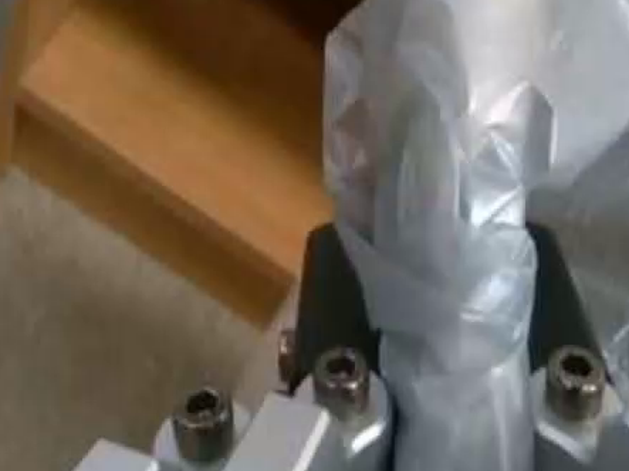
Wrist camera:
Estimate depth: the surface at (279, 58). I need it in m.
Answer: The surface at (279, 58) sits about 0.546 m away.
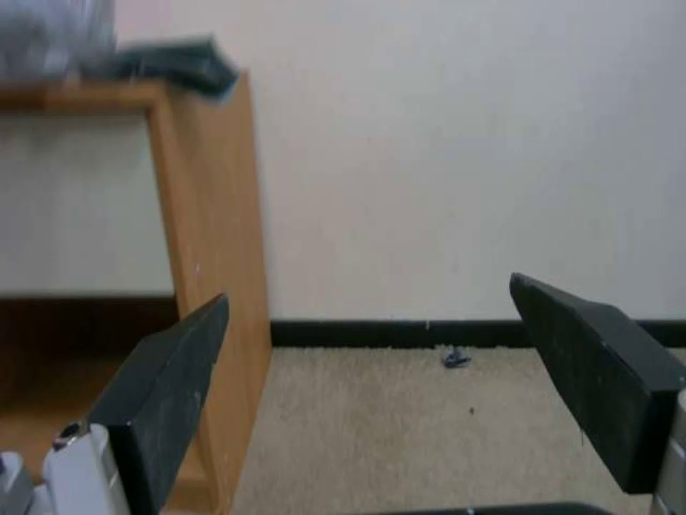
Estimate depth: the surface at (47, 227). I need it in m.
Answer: The surface at (47, 227) sits about 0.368 m away.
